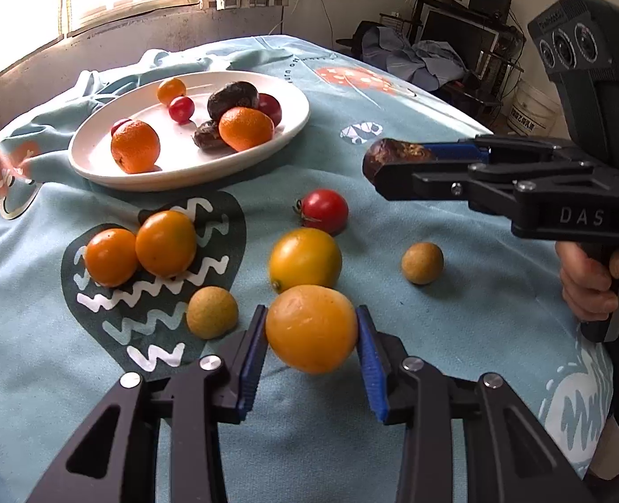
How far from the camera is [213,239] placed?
17.6 centimetres

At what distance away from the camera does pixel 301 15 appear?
2.927 ft

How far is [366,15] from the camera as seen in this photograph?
39.64 inches

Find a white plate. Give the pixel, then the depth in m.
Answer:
(265, 146), 0.184 m

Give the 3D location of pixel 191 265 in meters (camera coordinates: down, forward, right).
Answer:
(0.009, 0.162, -0.074)

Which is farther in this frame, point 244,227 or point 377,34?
point 377,34

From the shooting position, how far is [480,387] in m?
0.06

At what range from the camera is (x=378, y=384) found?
7.5 centimetres

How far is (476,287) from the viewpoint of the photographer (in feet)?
0.53

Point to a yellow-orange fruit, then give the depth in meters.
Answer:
[310, 327], 0.099 meters

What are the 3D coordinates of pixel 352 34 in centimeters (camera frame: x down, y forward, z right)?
(-111.9, 108.0, 22.4)

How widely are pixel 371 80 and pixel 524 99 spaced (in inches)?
41.33

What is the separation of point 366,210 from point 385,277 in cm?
5.2

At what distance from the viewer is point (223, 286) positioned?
15.4 cm

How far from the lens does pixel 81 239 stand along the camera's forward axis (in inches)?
5.97

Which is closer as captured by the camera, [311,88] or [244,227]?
[244,227]

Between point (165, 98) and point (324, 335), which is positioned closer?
point (324, 335)

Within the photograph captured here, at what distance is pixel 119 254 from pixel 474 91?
115.0 centimetres

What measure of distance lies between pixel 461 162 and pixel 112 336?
0.657ft

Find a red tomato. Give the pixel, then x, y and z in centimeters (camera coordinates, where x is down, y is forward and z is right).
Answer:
[323, 210], at (-2.6, 17.1, 0.9)
